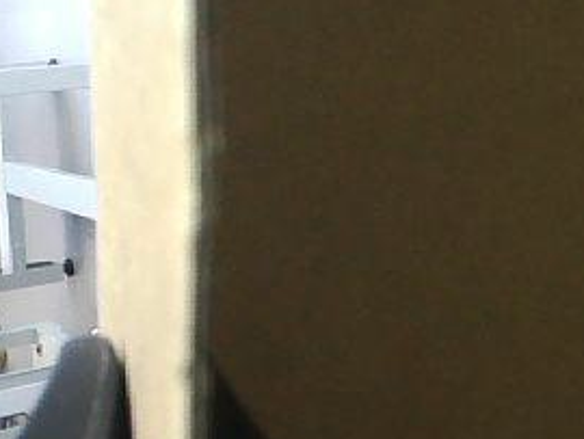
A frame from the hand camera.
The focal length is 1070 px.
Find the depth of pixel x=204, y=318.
Approximately 8.8 centimeters.
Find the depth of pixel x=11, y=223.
Approximately 280.0 centimeters.
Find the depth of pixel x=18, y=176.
Approximately 260.7 centimeters.
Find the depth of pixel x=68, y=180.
Approximately 234.8 centimeters.
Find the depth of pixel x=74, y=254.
Approximately 282.3 centimeters.
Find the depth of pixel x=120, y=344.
Approximately 11.1 centimeters.
